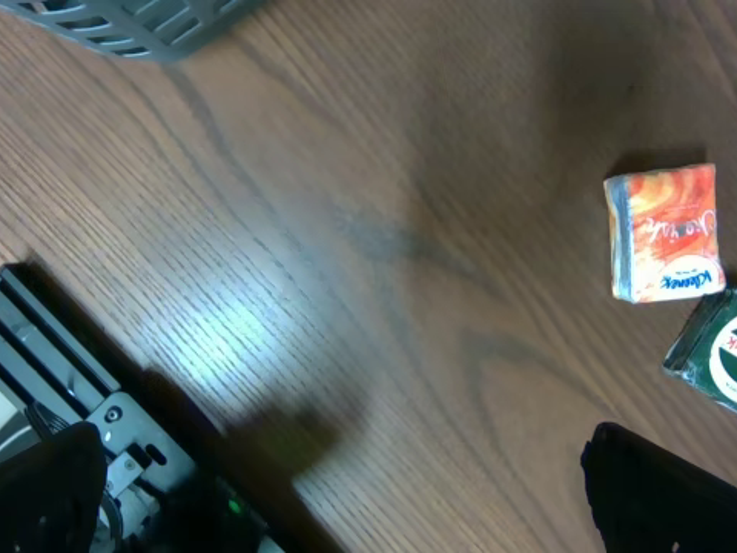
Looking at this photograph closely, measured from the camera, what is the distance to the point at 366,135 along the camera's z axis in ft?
1.01

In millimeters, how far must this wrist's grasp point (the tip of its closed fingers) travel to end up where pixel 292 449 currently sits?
242

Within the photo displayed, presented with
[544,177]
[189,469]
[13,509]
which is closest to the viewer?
[13,509]

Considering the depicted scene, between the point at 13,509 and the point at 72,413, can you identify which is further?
the point at 72,413

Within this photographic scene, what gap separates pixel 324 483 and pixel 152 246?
0.618 feet

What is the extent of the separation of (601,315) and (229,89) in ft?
0.89

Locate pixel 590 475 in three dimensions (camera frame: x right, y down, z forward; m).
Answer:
(0.042, 0.038, 0.097)

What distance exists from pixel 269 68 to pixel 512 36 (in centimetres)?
14.9

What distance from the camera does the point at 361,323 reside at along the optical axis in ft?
1.03

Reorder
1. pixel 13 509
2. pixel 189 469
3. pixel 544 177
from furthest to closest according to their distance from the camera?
pixel 544 177 → pixel 189 469 → pixel 13 509

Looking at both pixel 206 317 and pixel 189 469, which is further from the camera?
pixel 206 317

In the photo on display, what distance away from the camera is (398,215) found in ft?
1.02

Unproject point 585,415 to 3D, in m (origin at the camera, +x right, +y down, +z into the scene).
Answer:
(0.136, 0.088, 0.321)

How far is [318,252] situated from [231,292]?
2.41 inches

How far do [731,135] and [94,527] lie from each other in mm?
374

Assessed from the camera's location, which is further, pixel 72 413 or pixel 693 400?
pixel 693 400

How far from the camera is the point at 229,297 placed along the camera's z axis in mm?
312

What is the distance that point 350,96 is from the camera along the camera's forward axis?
0.31 m

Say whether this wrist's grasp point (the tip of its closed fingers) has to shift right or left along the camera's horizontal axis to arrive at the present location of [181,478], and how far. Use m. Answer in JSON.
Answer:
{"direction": "left", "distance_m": 0.104}

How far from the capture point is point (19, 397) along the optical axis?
0.965 ft

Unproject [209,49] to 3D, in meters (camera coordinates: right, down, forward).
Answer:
(-0.099, -0.140, 0.302)

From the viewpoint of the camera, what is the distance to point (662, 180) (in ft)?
0.92

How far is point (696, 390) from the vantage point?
322 mm

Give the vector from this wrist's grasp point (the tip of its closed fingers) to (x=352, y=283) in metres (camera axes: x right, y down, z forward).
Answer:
(-0.004, -0.030, 0.218)

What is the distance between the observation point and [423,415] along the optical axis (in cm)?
32.0

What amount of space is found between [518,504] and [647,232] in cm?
18.5

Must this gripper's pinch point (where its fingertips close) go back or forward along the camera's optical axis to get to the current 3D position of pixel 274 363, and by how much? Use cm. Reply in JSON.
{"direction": "forward", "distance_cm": 22.1}
